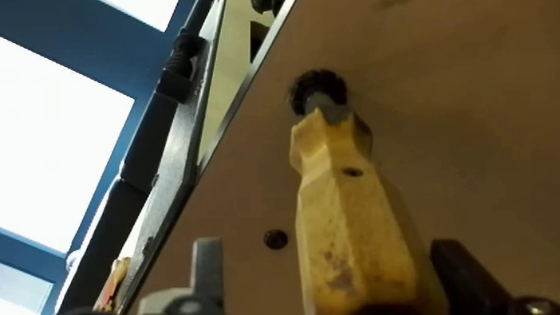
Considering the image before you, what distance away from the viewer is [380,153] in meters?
0.323

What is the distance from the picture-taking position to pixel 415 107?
1.025 ft

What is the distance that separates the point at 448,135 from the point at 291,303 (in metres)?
0.138

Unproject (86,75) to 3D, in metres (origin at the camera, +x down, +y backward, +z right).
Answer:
(-0.599, -4.184, -1.405)

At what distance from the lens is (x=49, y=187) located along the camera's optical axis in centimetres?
456.4

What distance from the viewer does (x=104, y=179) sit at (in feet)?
14.970

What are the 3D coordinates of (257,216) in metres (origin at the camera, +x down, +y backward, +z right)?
(0.034, -0.335, -0.013)

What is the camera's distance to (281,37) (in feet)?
0.958

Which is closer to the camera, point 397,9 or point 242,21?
point 397,9

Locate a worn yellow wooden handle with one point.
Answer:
[359,251]

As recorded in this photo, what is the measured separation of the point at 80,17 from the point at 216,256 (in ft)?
13.879

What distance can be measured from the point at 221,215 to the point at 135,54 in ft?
13.233

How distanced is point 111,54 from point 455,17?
162.11 inches

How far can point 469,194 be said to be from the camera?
0.338m

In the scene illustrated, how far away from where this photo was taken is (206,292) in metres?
0.128

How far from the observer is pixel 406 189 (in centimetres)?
33.3

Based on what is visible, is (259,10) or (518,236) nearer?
(518,236)

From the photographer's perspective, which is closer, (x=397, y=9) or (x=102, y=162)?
(x=397, y=9)
